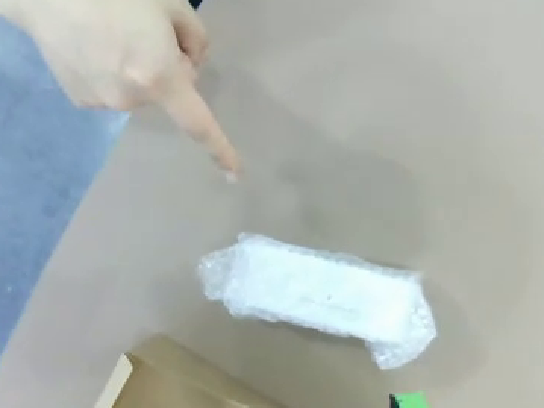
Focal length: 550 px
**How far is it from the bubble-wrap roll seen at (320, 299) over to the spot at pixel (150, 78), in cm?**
21.1 cm

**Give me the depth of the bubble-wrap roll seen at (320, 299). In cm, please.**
40.7 cm

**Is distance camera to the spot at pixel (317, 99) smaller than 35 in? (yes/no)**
yes

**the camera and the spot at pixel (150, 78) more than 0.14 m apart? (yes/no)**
yes

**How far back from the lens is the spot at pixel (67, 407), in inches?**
19.6 in

